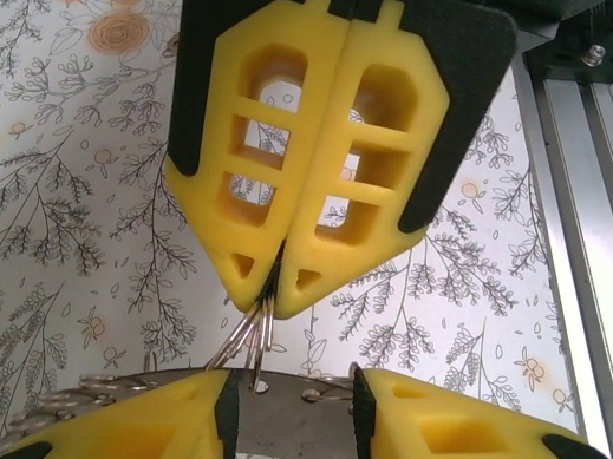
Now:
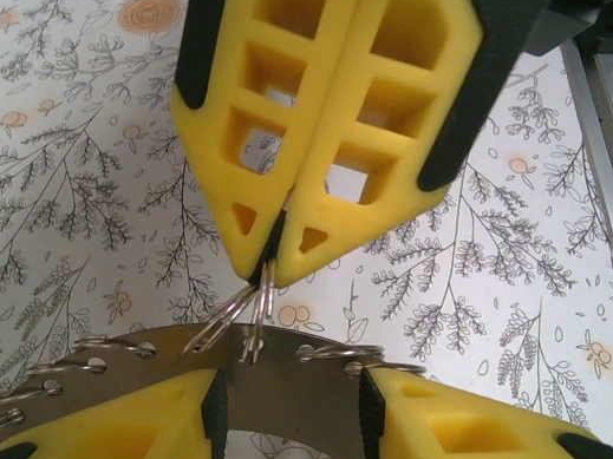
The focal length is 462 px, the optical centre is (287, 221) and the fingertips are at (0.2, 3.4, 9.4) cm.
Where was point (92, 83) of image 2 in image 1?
[63, 105]
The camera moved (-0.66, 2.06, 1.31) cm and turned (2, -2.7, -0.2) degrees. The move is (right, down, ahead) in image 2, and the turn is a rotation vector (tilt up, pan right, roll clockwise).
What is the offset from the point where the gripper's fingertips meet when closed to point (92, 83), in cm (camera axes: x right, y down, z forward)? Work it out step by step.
Match in image 1: (63, 105)
Lens distortion: small
Corrected for the turn = (63, 105) rotated by (-2, 2.7, 0.2) degrees = (91, 124)
Shift in y = 124 - 83 = 41 px
Pixels from centre = 124 - 221 = -97 px
Depth = (focal length * move down - pixels from centre * move ahead) / shift = (462 * 2.06 - (-97) * 1.31) / 41 = (951.72 - (-127.07)) / 41 = 1078.79 / 41 = 26.3 cm
Right of the camera: about -11.2 cm
Down from the camera: about -8.0 cm
From the fingertips = (right, down, depth) - fingertips = (-11.2, -8.0, 26.3) - (0.2, 3.4, 9.4) = (-11.4, -11.4, 16.9) cm
If I closed now, would that point be between the fingertips? no
